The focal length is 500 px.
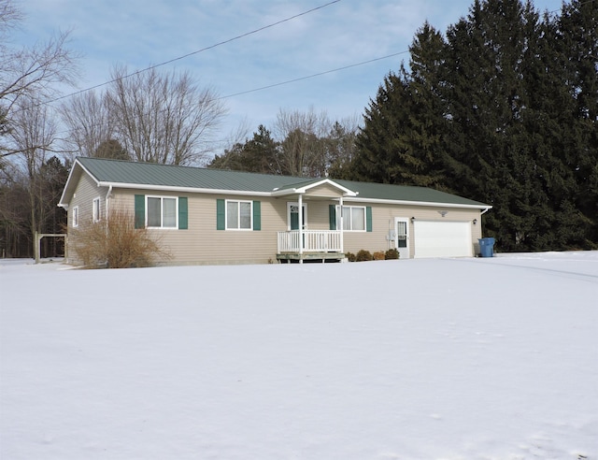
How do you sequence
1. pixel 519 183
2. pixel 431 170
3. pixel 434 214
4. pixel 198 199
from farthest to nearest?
1. pixel 431 170
2. pixel 519 183
3. pixel 434 214
4. pixel 198 199

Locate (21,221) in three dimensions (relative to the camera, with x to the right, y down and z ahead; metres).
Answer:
(-19.72, -0.63, 35.69)

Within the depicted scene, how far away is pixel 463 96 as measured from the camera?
32625 millimetres

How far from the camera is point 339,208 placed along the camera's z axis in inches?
805

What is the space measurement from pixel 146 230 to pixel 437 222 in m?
14.3

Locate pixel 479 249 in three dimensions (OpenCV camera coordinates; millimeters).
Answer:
(9118, 966, 25281)

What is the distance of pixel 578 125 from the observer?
27656 millimetres

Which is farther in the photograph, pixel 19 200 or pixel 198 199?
pixel 19 200

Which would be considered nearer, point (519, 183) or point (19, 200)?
point (519, 183)

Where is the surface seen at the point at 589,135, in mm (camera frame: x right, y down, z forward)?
(15869, -5188, 27422)

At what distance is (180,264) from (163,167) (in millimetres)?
4315

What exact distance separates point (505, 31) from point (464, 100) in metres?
4.86

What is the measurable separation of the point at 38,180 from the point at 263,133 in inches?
719

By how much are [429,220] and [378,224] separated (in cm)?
316

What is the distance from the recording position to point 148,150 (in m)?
34.1

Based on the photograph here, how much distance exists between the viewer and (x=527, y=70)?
31.5 metres

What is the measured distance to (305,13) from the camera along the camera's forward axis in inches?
677

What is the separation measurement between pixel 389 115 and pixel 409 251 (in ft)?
51.8

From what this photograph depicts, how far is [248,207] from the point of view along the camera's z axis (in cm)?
1945

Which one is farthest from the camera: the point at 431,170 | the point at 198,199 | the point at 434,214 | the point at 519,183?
the point at 431,170

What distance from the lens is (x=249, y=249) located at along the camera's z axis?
1931 cm

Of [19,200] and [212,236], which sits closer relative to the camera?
[212,236]

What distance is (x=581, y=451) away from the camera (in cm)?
260
